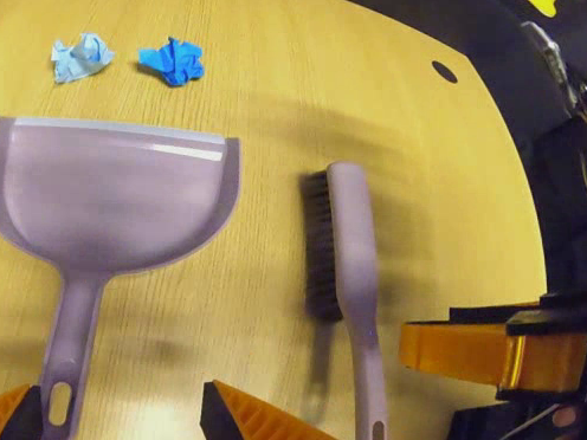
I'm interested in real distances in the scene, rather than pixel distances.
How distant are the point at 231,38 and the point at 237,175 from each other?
25.5 cm

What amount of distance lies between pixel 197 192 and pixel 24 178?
5.95 inches

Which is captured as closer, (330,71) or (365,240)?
(365,240)

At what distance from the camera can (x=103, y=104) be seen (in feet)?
1.060

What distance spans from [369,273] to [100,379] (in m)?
0.217

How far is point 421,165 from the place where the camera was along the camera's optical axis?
47.6 centimetres

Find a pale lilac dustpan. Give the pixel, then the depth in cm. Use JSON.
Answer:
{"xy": [108, 198], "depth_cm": 28.2}

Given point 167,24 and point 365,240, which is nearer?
point 365,240

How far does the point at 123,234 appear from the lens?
10.81 inches

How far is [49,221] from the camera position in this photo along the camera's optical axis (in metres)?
0.251

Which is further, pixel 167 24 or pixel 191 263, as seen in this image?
pixel 167 24

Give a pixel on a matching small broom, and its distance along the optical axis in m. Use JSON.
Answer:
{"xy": [348, 251], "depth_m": 0.287}

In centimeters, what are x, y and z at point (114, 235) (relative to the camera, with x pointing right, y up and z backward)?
(-13.9, -1.3, -27.1)

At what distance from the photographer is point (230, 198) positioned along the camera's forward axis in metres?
0.312

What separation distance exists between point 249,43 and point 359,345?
0.414 meters

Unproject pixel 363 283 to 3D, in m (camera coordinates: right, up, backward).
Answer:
(0.055, -0.050, -0.278)

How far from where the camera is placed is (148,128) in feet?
1.032

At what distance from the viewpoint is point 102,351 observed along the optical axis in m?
0.228

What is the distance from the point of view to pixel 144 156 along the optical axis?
310 mm
